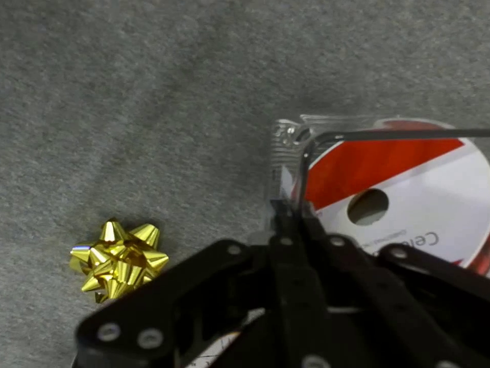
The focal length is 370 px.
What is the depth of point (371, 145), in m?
0.16
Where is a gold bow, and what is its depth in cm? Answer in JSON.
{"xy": [120, 261], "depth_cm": 26.0}
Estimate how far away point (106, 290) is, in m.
0.27
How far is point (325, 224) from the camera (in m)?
0.17
